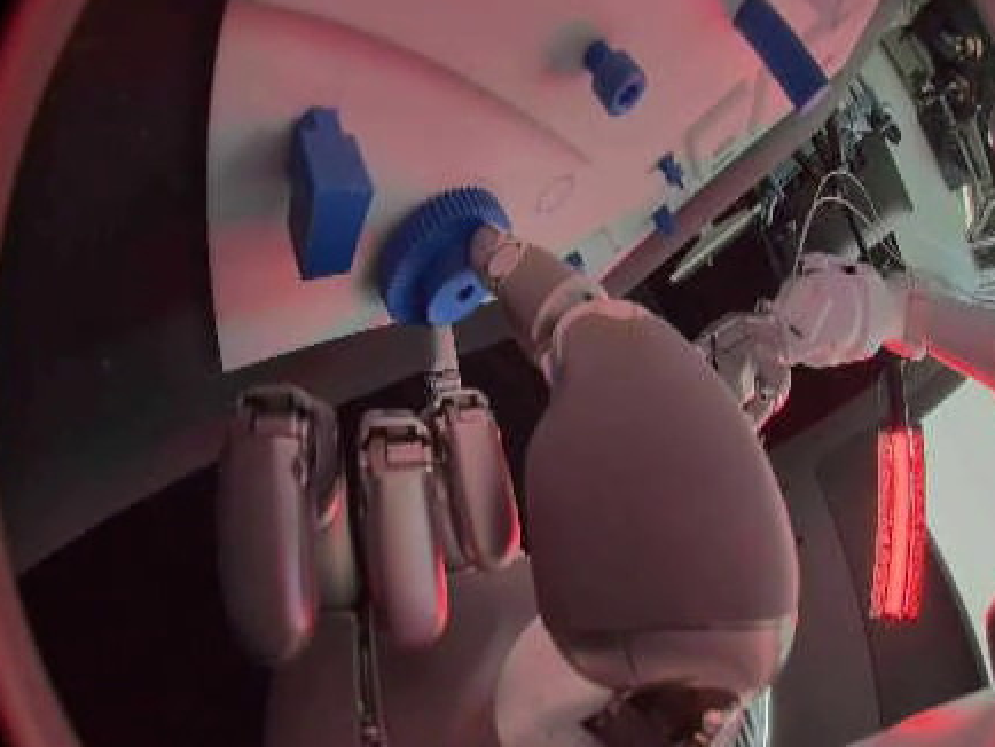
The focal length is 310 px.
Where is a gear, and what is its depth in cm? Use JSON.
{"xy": [441, 257], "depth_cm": 11.2}
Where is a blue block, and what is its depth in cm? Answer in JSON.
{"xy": [331, 189], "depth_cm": 4.9}
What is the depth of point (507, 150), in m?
0.102
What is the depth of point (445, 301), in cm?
12.3
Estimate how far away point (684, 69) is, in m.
0.099
